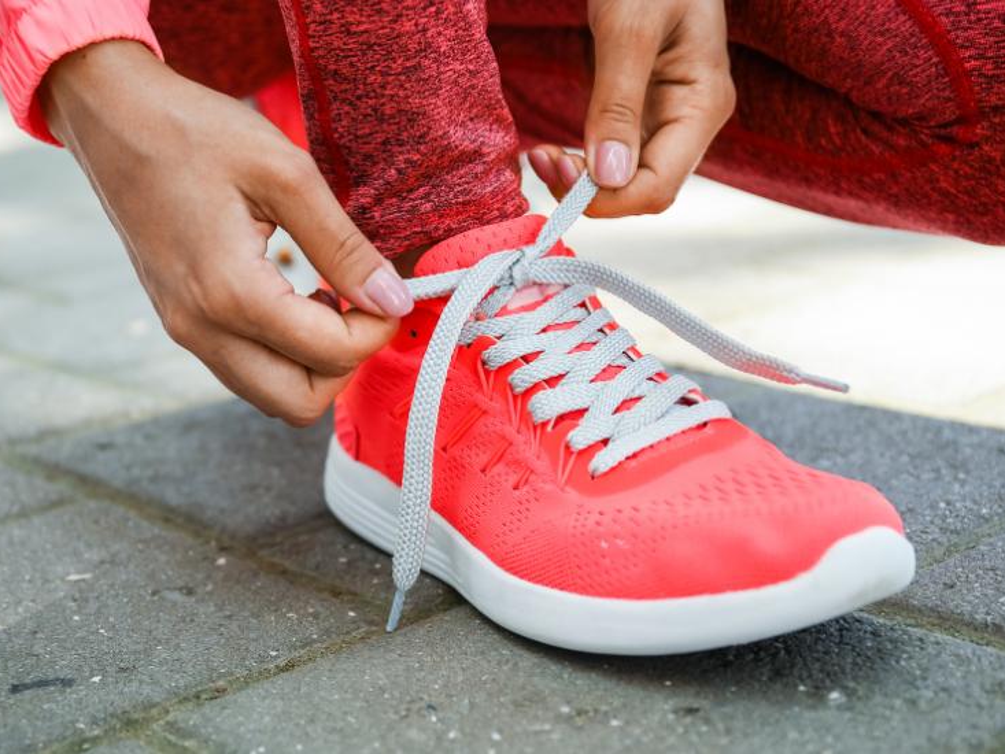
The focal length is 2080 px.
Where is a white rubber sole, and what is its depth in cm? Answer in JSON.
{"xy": [612, 616], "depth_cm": 79.0}
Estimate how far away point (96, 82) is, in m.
0.81
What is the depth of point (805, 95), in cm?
99.4
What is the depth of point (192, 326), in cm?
81.4
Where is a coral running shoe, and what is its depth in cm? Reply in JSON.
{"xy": [591, 465], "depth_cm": 82.1}
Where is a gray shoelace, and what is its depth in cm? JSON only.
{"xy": [558, 361], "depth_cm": 84.9}
